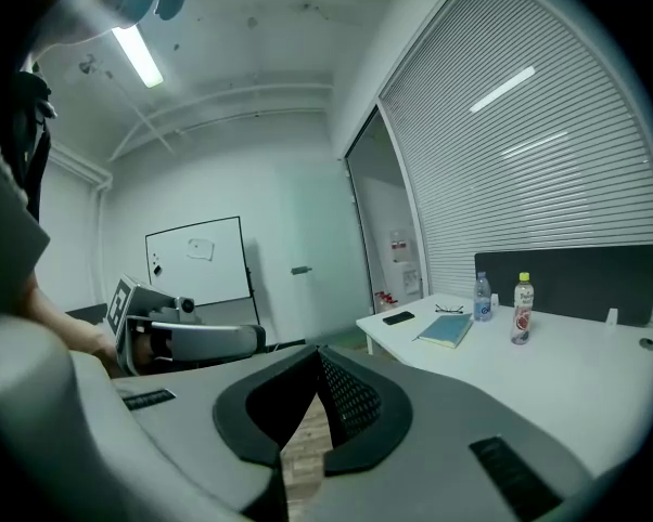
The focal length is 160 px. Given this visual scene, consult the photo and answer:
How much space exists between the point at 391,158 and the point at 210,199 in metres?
2.825

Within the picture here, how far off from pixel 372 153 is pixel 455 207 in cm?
214.5

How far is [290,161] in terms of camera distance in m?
1.810

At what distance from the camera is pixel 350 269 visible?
75.43 inches

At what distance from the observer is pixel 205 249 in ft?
4.819

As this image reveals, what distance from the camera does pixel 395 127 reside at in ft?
3.296

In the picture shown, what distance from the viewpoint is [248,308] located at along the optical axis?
1.699 m

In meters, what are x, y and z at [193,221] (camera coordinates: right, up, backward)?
(-1.675, 0.503, -1.689)

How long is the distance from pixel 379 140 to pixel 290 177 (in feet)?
5.942

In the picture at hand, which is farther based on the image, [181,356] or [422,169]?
[422,169]

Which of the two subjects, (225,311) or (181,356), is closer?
(181,356)

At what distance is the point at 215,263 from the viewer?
58.89 inches

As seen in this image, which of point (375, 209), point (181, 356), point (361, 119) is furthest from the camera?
point (375, 209)

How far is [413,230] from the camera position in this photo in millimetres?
2422

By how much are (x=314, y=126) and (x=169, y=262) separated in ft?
8.664

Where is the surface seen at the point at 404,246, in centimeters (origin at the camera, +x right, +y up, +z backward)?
(106.0, 20.0, -211.9)

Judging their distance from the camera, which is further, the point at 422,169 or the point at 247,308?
the point at 247,308

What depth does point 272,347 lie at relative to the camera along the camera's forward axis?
74.12 inches

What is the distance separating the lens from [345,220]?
191.5cm

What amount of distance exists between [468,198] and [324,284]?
1.516 m

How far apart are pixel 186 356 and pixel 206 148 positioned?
9.137ft

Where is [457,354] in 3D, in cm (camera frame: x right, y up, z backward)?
(39.8, -28.3, -38.1)

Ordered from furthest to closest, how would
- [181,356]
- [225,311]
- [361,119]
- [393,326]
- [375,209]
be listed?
[375,209] > [225,311] > [361,119] > [393,326] > [181,356]
